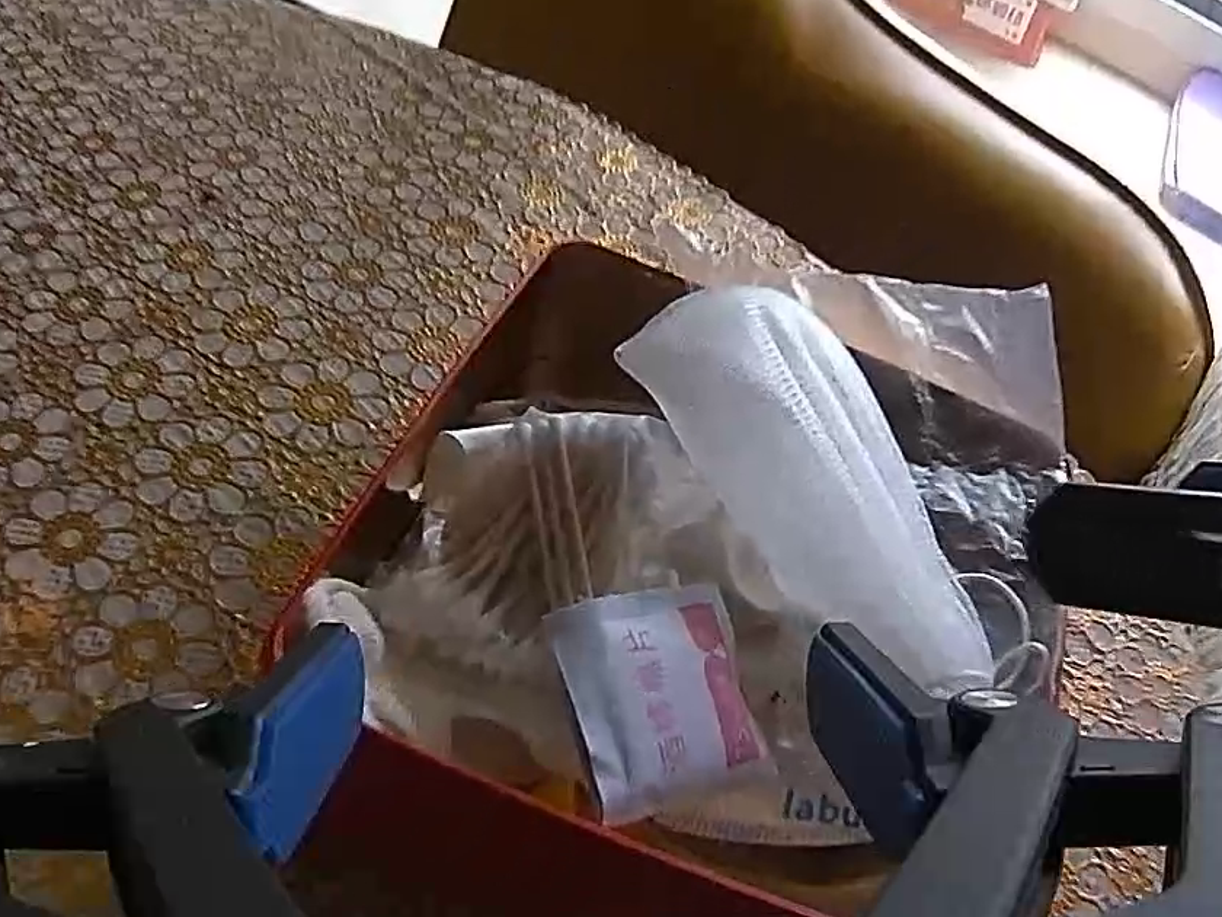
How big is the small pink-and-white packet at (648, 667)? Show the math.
True size ≈ 4.7 cm
Opposite edges: (625, 594), (689, 795)
Size in pixels = √((689 - 625)² + (795 - 594)²) = 211 px
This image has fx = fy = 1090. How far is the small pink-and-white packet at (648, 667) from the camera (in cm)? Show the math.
Depth = focal length × true size / size in pixels = 1090 × 4.7 / 211 = 24.3 cm
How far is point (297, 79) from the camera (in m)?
0.50
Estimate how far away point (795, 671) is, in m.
0.26
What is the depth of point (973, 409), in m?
0.32
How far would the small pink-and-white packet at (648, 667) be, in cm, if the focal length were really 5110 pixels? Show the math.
Depth = focal length × true size / size in pixels = 5110 × 4.7 / 211 = 113.8 cm
